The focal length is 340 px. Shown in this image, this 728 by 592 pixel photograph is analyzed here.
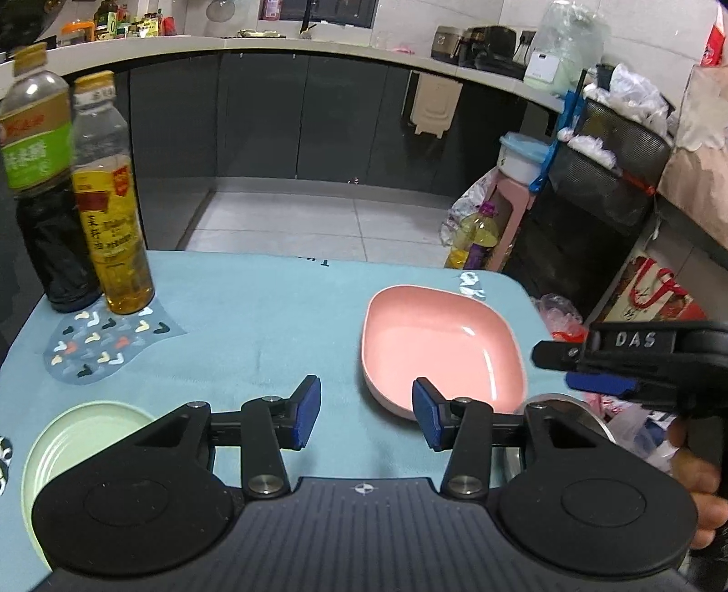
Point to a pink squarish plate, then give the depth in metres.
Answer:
(444, 342), 0.310 metres

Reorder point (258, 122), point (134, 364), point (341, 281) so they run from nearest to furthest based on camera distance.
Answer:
point (134, 364)
point (341, 281)
point (258, 122)

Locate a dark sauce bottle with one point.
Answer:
(43, 191)

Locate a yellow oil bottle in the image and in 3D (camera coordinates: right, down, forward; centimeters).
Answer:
(114, 205), at (-19.3, -7.7, 20.4)

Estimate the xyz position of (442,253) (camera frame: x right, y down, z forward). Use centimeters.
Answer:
(33.7, -22.4, 142.7)

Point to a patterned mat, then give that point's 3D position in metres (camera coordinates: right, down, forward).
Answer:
[105,342], at (-0.230, 0.032, 0.240)

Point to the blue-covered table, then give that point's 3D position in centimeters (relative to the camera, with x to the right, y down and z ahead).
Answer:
[255,319], at (-9.7, 1.2, 29.6)

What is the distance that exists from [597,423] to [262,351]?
0.300 metres

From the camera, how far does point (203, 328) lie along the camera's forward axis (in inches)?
10.88

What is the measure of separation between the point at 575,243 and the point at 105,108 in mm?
1046

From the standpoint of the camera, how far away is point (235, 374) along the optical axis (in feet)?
0.819

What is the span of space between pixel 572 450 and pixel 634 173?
0.902 metres

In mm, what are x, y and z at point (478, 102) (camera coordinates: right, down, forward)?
(526, -927, 1297)

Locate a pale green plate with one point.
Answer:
(87, 437)

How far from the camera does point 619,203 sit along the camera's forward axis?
66.8 cm

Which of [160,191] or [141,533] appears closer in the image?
[141,533]

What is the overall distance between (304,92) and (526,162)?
0.941 m

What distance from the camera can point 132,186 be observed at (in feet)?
0.721

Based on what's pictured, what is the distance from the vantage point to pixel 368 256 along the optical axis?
1.319m

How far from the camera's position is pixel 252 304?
307 millimetres

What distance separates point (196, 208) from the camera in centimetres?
122.7

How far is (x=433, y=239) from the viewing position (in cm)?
150.7

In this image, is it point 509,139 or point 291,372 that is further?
point 509,139
